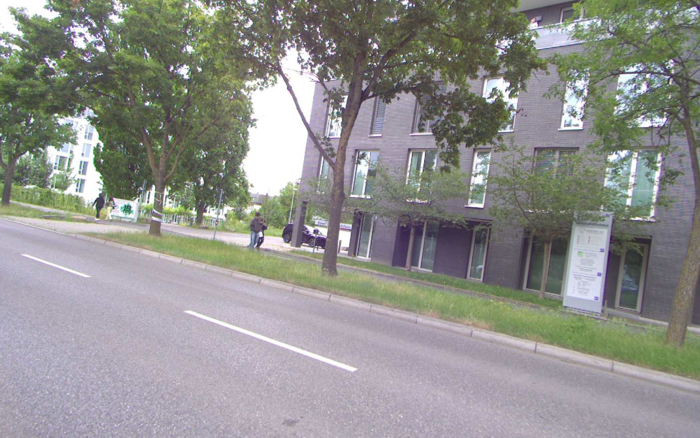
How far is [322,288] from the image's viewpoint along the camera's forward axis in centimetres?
846

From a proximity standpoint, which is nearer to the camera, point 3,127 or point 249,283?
point 249,283

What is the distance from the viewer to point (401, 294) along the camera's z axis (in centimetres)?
855

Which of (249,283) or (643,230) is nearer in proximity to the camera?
(249,283)

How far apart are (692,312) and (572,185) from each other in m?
6.95

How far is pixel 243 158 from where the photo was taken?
1418 inches

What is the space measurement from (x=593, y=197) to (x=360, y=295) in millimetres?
8396

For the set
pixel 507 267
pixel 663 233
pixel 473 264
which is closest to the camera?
pixel 663 233

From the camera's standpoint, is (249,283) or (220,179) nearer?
(249,283)

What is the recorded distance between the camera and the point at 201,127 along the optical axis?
16.7 m

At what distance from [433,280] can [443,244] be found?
6.16 metres

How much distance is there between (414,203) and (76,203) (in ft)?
104

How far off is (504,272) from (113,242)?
15.4m

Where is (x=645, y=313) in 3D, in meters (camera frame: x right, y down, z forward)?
(10.78, 3.32, 13.84)

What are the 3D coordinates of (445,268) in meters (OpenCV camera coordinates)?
(4.98, 2.52, 19.91)

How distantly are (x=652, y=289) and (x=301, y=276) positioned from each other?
1299cm

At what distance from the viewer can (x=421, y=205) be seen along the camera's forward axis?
1620 cm

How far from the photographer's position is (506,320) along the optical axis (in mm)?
6943

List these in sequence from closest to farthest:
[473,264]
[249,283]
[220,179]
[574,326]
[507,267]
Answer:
[574,326] < [249,283] < [507,267] < [473,264] < [220,179]

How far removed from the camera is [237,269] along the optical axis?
32.3ft

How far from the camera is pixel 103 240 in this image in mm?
12906

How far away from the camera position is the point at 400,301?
26.0ft

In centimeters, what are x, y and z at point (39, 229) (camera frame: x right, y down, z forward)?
(-1237, 43, 1510)
